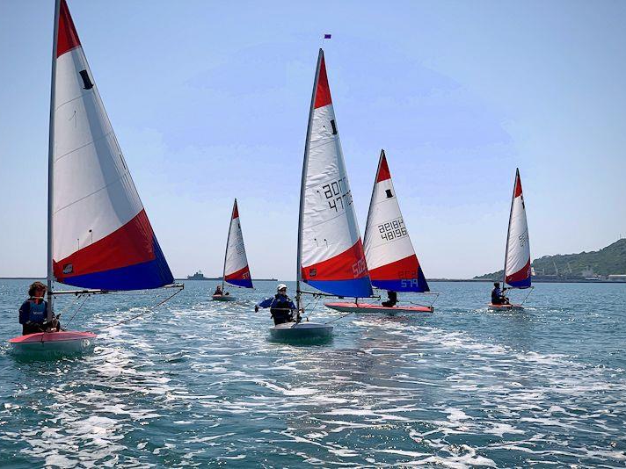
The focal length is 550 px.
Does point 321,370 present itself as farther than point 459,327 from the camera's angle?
No

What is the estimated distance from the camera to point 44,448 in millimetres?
8797

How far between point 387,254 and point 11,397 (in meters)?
29.2

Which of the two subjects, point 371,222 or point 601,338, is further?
point 371,222

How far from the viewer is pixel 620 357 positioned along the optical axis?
20.7m

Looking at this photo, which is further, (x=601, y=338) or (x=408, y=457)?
(x=601, y=338)

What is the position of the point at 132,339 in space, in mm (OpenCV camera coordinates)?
(-8368, 4867, 25047)

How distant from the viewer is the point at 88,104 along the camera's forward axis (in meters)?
17.4

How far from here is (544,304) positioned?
214 ft

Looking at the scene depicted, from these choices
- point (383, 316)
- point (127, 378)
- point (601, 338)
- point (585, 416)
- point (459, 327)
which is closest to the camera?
point (585, 416)

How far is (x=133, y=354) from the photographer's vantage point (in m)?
19.9

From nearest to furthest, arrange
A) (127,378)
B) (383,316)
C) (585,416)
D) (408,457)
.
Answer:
(408,457), (585,416), (127,378), (383,316)

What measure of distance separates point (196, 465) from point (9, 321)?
108 ft

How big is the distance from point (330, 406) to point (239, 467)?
4014mm

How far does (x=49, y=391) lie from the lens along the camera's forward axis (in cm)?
1289

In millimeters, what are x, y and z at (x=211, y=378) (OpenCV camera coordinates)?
(-2831, 4031, 15134)

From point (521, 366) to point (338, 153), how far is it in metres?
12.2

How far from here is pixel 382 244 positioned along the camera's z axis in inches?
1513

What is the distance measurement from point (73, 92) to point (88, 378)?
29.3ft

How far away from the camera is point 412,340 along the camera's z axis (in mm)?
24939

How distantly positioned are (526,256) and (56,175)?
42.6m

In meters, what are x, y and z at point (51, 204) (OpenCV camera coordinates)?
(-7.98, -0.92, 16.43)

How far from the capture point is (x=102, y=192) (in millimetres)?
17542
